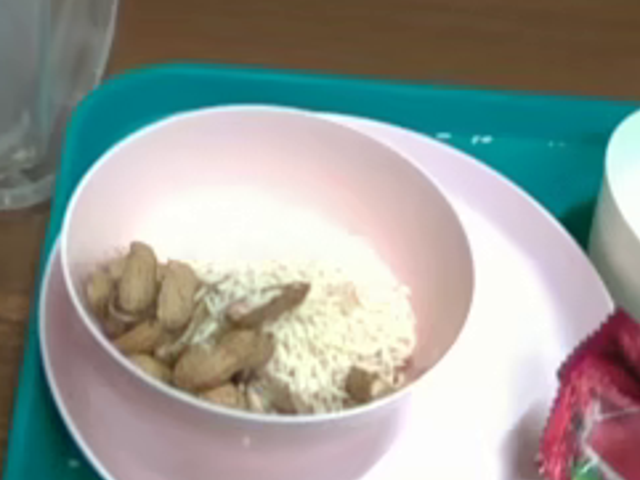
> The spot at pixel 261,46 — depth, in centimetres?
About 40.4 cm from the camera.
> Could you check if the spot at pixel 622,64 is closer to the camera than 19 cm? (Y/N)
N
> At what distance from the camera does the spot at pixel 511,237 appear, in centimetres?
I'd say 32.1 cm.
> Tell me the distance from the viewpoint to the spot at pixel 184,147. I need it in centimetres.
That's 29.2 cm.
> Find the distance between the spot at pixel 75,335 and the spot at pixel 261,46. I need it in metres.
It's about 0.204 m.
